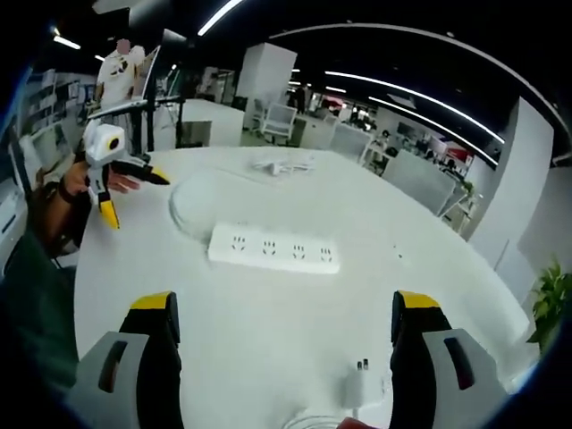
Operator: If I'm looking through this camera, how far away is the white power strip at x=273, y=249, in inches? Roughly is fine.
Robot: Its depth is about 11 inches.
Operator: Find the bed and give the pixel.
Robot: There isn't a bed in this view.
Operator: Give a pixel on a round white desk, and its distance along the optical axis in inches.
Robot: x=268, y=331, 8 inches
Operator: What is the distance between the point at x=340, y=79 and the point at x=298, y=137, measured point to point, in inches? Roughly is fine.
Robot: Roughly 110 inches.
